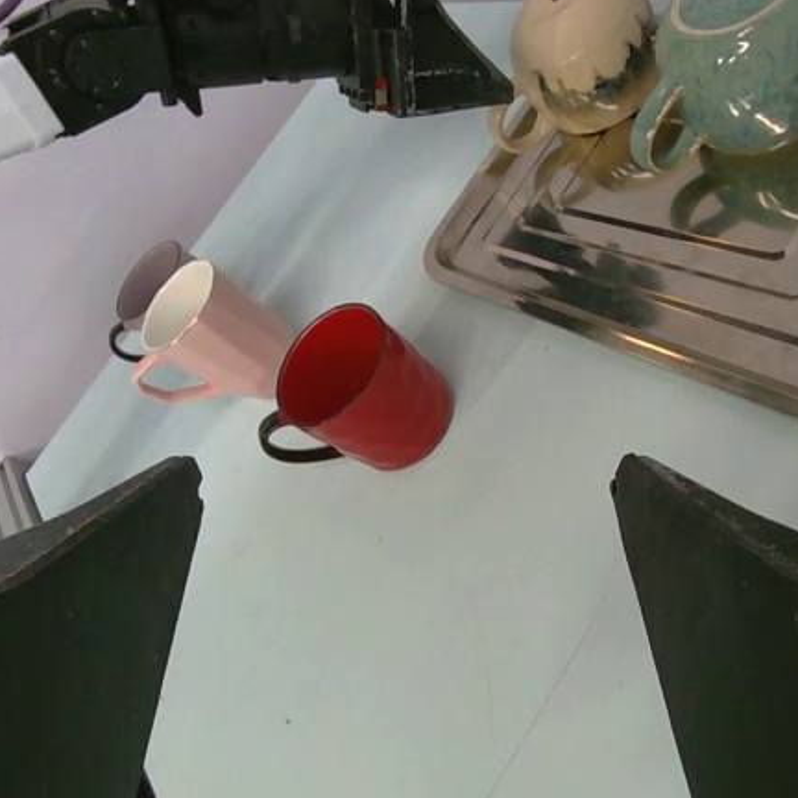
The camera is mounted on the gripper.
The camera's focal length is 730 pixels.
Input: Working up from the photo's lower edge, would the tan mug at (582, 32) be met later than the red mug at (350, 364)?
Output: yes
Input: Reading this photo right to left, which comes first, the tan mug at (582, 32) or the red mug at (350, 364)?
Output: the tan mug
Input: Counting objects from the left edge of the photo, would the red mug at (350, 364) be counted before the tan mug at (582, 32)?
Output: yes
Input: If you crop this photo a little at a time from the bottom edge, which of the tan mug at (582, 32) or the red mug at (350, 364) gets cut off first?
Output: the red mug
